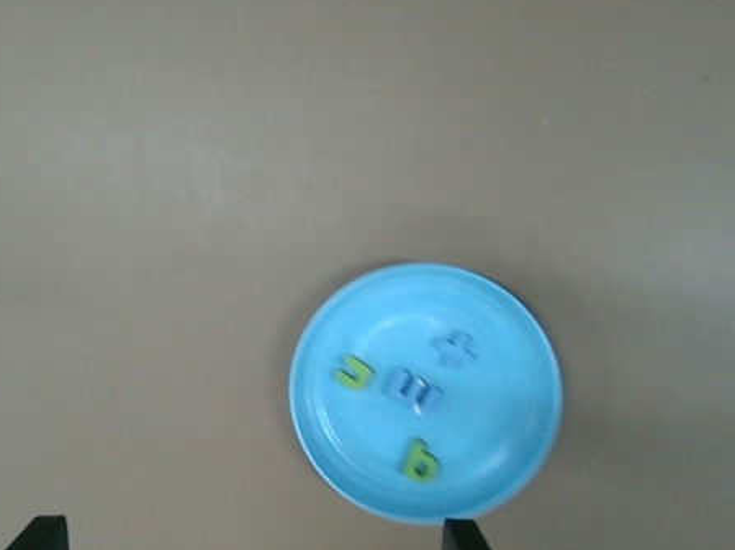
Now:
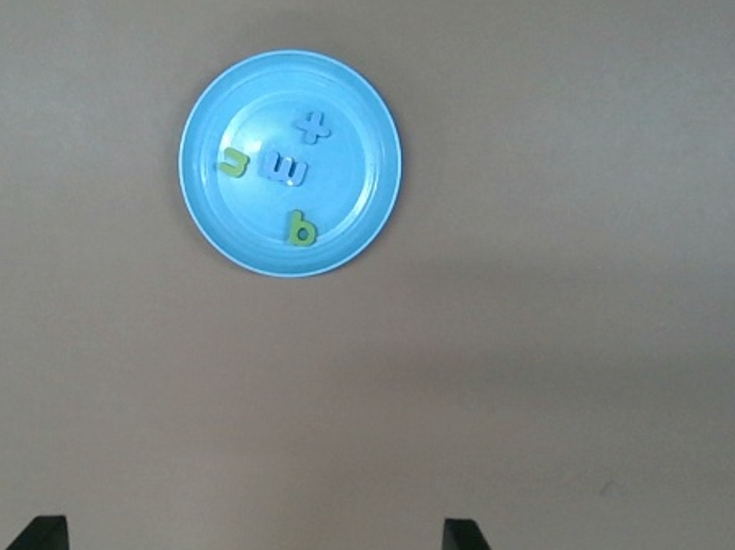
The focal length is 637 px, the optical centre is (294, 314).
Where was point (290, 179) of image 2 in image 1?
[418, 404]
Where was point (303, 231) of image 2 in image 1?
[423, 465]
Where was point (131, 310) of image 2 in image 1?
[206, 506]
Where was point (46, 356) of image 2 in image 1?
[103, 534]
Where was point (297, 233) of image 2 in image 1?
[414, 465]
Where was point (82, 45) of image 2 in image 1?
[209, 211]
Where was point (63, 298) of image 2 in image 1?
[133, 477]
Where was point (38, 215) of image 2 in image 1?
[124, 383]
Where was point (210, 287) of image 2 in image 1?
[300, 501]
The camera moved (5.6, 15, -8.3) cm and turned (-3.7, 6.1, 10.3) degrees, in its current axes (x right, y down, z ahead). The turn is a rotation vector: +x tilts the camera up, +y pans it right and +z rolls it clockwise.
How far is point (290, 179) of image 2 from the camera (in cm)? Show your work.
Match in image 1: (418, 404)
Lens distortion: small
Without the rotation = (418, 404) rotated by (3.7, -6.1, -10.3) degrees = (359, 344)
Disparity in y = 344 − 179 = 165 px
Pixels from centre = 344 − 314 = 30 px
Depth = (focal length × move down − pixels from centre × move ahead) ÷ disparity = (637 × 15 − 30 × (-8.3)) ÷ 165 = (9555 − (-249)) ÷ 165 = 9804 ÷ 165 = 59.4 cm
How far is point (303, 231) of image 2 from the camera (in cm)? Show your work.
Match in image 1: (423, 465)
Lens distortion: small
Without the rotation = (423, 465) rotated by (3.7, -6.1, -10.3) degrees = (373, 401)
Disparity in y = 401 − 231 = 170 px
Pixels from centre = 401 − 314 = 87 px
Depth = (focal length × move down − pixels from centre × move ahead) ÷ disparity = (637 × 15 − 87 × (-8.3)) ÷ 170 = (9555 − (-722.1)) ÷ 170 = 10277.1 ÷ 170 = 60.5 cm
